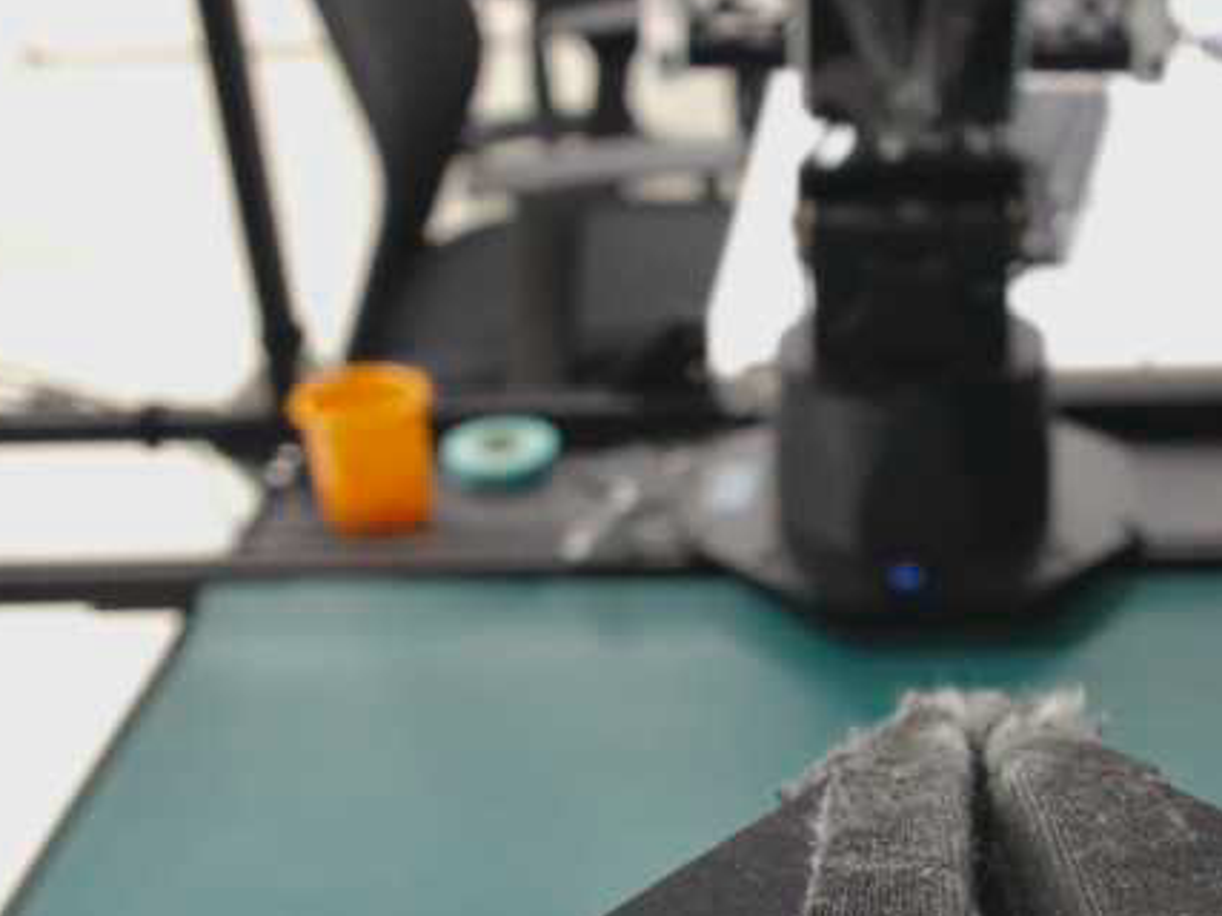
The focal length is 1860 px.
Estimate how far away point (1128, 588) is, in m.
0.770
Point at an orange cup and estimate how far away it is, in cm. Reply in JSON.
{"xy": [362, 416], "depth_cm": 77.9}
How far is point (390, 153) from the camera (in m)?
1.501
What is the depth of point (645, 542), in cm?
78.8
